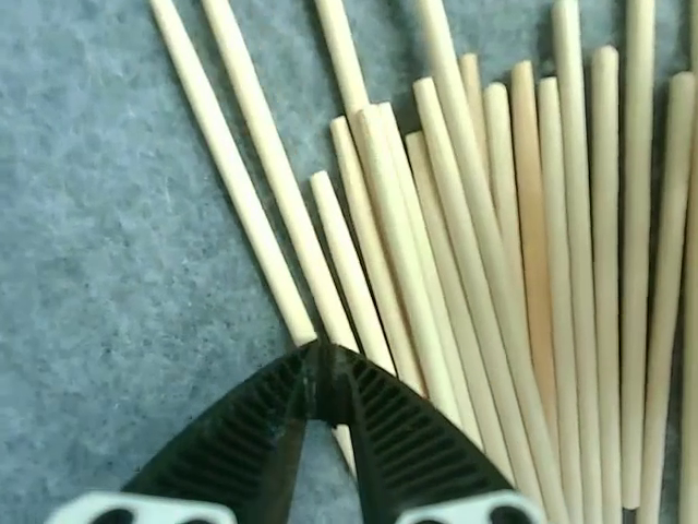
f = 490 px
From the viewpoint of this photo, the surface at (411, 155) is 119 millimetres away.
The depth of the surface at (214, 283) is 120 millimetres.
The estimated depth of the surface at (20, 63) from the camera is 108 millimetres.
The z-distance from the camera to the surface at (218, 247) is 119 millimetres.
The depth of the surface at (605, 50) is 116 millimetres.
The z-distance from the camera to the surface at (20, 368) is 119 millimetres.
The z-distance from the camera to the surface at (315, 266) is 120 millimetres.
